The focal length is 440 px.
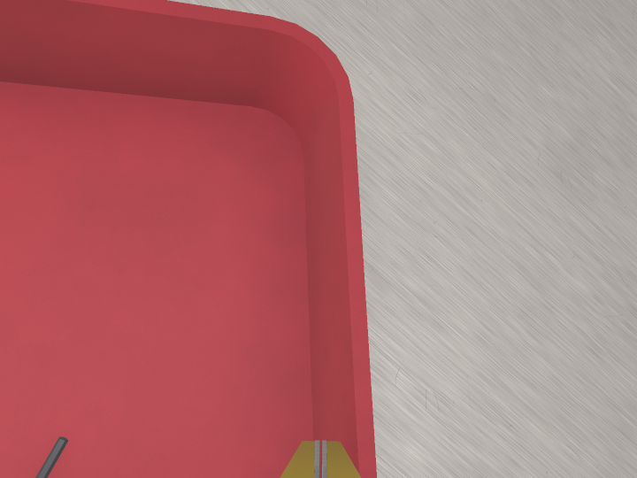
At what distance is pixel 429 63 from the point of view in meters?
0.266

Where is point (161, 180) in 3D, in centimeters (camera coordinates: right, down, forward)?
(-7.3, -2.7, 20.5)

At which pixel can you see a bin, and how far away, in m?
(177, 243), 0.201 m

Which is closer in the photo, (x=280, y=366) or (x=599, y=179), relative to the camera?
(x=280, y=366)

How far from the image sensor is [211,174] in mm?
212

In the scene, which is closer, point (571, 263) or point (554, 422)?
point (554, 422)

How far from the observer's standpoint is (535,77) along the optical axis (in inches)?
11.26

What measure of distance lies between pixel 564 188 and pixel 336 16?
0.173m

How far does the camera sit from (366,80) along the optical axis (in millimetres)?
251

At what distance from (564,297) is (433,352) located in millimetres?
92

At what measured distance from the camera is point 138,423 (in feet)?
0.593

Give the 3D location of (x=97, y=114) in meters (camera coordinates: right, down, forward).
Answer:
(-0.102, -0.057, 0.204)

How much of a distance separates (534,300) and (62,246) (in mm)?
241

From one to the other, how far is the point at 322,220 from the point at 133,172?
9.1 centimetres

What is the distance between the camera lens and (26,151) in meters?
0.192

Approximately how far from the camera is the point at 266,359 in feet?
0.655

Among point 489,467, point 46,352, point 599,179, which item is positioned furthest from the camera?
point 599,179

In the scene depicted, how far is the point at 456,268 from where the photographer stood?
23.9 centimetres
